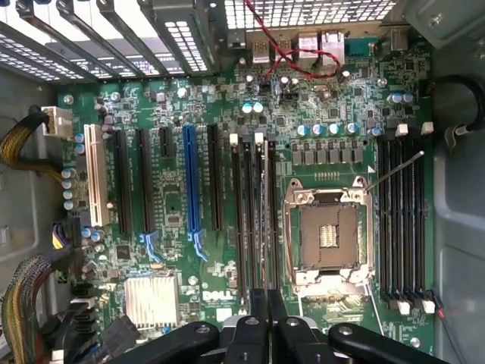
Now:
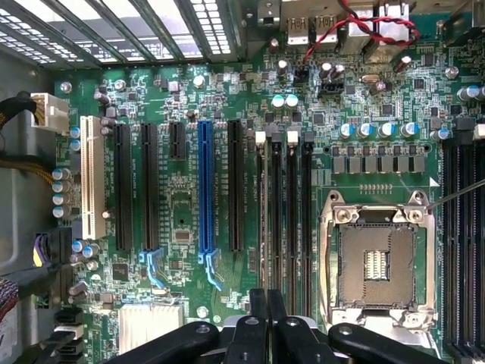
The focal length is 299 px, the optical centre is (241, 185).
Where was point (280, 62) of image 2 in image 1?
[248, 77]
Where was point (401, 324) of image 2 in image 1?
[348, 280]
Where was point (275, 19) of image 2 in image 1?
[241, 44]
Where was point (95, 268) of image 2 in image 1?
[101, 250]
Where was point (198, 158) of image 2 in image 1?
[184, 156]
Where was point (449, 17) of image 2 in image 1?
[377, 40]
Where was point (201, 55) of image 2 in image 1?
[182, 71]
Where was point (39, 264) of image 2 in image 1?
[60, 246]
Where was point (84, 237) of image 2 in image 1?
[92, 224]
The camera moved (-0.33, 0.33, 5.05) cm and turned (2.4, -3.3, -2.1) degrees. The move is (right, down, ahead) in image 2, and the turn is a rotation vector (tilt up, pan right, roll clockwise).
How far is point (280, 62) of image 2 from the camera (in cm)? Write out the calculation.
Match in image 1: (248, 77)
Lens distortion: small
Without the rotation = (248, 77) rotated by (-2.4, 3.3, 2.1) degrees = (269, 91)
Shift in y = 91 - 62 = 29 px
Pixels from centre = 91 - 185 = -94 px
Depth = (focal length * move down - pixels from centre * move ahead) / shift = (299 * 0.33 - (-94) * 5.05) / 29 = (98.67 - (-474.7)) / 29 = 573.37 / 29 = 19.8 cm
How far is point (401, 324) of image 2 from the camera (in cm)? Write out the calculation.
Match in image 1: (348, 280)
Lens distortion: small
Without the rotation = (348, 280) rotated by (-2.4, 3.3, 2.1) degrees = (366, 301)
Shift in x = 366 - 401 = -35 px
Pixels from centre = 366 - 241 = 125 px
Depth = (focal length * move right - pixels from centre * move ahead) / shift = (299 * (-0.33) - 125 * 5.05) / (-35) = (-98.67 - 631.25) / (-35) = -729.92 / (-35) = 20.9 cm
